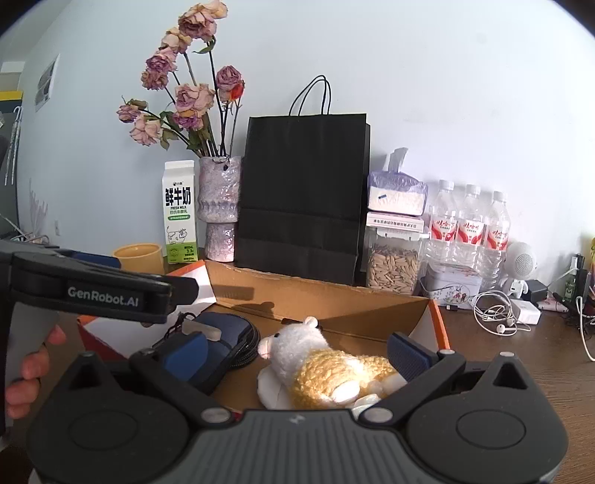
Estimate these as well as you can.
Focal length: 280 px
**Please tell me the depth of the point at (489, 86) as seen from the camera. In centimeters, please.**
40.1 centimeters

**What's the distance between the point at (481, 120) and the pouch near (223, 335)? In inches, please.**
24.9 inches

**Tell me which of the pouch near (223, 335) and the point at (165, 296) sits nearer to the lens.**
the point at (165, 296)

